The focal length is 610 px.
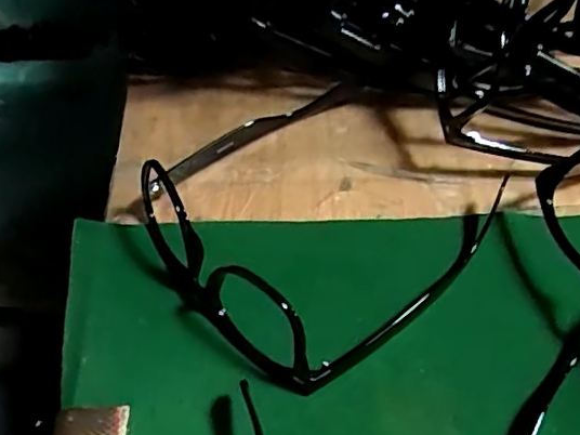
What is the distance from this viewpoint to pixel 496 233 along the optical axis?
1.068ft

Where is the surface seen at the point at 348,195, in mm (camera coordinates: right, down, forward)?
(33, -10, 347)

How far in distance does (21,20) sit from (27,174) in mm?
401

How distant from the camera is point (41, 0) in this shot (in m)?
0.976

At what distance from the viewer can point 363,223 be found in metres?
0.333

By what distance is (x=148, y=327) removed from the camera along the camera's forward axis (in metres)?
0.297

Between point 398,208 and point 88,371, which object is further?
point 398,208

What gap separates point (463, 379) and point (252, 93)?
0.220 meters

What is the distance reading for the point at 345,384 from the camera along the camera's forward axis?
0.273 m

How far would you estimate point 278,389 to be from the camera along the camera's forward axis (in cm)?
27.4

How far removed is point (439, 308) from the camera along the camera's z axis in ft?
0.970

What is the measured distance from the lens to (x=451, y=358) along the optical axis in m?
0.280

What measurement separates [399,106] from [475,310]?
0.487ft

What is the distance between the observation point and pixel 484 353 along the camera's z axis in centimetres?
28.1

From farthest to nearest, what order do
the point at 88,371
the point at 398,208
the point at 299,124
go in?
1. the point at 299,124
2. the point at 398,208
3. the point at 88,371

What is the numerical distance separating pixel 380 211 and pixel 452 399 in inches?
4.43

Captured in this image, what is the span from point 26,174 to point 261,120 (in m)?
0.442

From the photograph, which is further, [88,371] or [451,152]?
[451,152]

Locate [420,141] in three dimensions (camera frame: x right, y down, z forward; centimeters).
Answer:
(7.6, -4.2, 36.6)

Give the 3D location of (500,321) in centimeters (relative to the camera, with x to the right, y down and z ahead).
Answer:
(10.1, 5.2, 29.0)

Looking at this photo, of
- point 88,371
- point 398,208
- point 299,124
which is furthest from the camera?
point 299,124

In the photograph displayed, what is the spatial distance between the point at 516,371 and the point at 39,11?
37.32 inches
